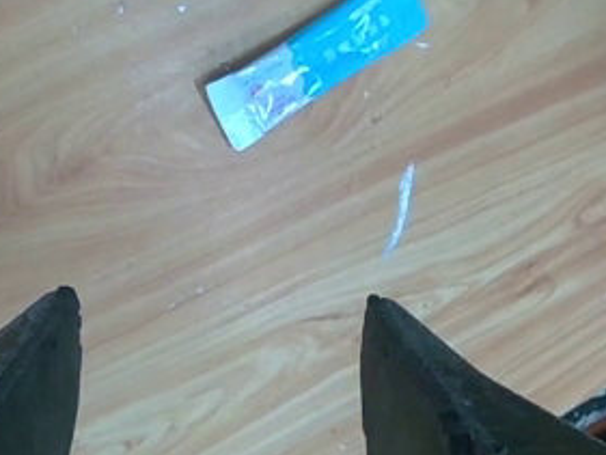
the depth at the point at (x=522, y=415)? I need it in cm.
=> Roughly 10.0 cm from the viewpoint.
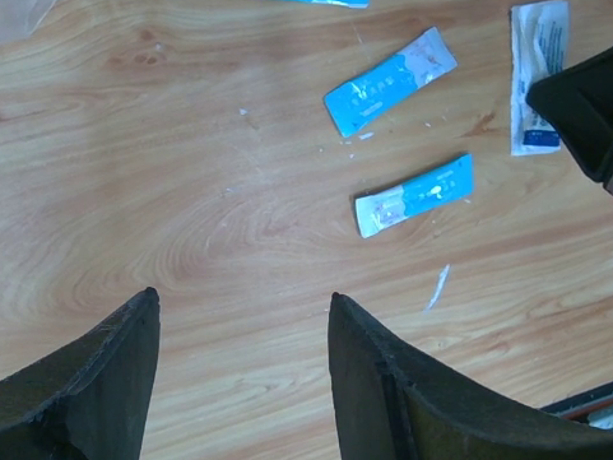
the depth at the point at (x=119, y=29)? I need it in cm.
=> Roughly 24.9 cm from the viewpoint.
